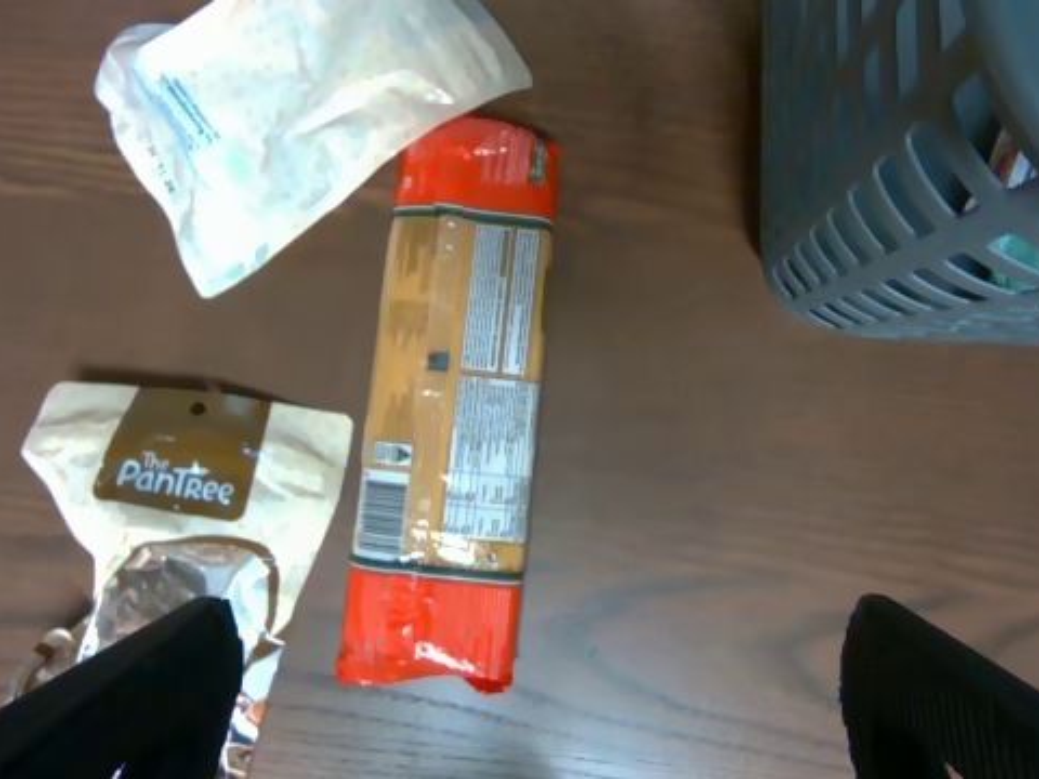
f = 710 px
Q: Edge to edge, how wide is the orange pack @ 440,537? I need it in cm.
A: I'd put it at 8.5 cm.
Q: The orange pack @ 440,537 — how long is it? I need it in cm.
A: I'd put the orange pack @ 440,537 at 27.9 cm.
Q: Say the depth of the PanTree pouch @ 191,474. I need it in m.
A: It's 0.346 m away.
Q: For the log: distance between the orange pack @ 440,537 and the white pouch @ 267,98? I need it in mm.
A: It comes to 239 mm.
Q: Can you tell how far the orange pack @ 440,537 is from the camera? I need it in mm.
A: It's roughly 345 mm from the lens.
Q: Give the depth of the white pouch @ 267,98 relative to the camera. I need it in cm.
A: Its depth is about 35.7 cm.
